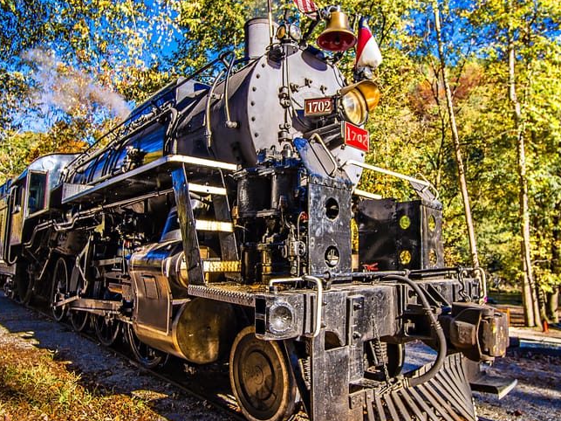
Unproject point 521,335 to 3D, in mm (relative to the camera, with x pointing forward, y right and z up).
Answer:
(11853, 6649, -3461)

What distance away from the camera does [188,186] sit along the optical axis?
3673 millimetres

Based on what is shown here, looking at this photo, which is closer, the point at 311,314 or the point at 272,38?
the point at 311,314

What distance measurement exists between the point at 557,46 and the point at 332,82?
903cm

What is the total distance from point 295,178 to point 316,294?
106 cm

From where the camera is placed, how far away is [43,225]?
7.81 metres

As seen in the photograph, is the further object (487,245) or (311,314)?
(487,245)

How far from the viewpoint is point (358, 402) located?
9.34 feet

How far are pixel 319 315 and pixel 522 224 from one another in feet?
40.0

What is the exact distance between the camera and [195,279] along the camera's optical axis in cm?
348

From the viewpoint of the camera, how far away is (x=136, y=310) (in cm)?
450

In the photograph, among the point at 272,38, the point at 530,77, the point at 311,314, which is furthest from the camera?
the point at 530,77

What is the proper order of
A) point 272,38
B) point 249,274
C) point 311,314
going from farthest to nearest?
point 272,38, point 249,274, point 311,314

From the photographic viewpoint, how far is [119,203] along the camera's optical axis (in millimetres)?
5370

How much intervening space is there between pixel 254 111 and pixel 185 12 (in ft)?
31.3

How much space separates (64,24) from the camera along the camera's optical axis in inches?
361

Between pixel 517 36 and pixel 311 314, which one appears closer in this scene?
pixel 311 314

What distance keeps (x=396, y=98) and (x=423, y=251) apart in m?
10.8

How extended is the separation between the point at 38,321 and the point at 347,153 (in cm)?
704

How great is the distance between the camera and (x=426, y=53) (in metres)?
13.5

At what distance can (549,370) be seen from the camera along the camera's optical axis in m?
5.98

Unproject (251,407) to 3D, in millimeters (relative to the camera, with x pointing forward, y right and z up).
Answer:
(3440, -229, -1567)

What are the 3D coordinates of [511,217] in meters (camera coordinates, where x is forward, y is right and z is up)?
(14.60, 7.83, -0.23)
